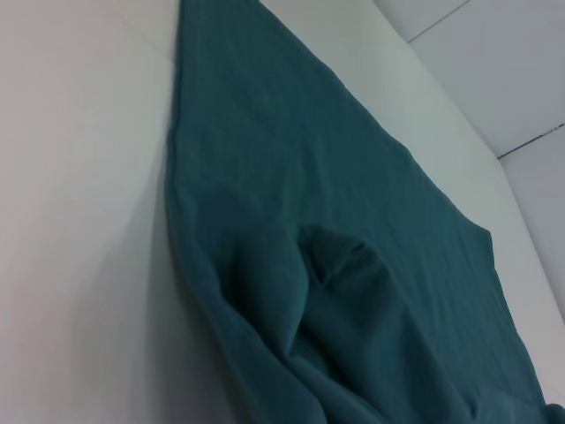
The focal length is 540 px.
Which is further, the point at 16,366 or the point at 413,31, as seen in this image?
the point at 413,31

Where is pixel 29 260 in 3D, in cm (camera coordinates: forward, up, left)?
(19.1, -1.6, 8.7)

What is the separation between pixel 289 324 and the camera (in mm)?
260

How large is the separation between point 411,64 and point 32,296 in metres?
0.82

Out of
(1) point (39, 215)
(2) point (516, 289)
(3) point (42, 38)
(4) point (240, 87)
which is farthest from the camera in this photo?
(2) point (516, 289)

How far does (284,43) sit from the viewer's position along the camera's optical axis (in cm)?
47.1

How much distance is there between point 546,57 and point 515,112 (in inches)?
5.02

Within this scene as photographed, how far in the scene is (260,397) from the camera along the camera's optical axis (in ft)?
0.76

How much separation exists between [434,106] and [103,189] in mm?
756

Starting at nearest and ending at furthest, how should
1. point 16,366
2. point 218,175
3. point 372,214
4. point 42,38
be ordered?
point 16,366, point 42,38, point 218,175, point 372,214

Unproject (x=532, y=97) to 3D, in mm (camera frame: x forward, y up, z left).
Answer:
(1039, 226, -490)

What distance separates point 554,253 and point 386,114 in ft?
1.82

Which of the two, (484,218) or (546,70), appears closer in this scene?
(484,218)

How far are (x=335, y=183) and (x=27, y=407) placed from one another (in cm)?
30.3

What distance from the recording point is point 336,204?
16.26 inches

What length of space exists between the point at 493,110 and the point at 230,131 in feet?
2.85

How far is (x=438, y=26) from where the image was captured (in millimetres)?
917

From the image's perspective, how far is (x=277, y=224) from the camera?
0.33m

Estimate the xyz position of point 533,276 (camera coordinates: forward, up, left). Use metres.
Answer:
(0.904, -0.100, -0.428)

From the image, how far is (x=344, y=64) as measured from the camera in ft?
1.97

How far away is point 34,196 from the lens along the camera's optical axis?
8.05 inches

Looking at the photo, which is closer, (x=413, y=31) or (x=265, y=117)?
(x=265, y=117)

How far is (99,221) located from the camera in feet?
0.73
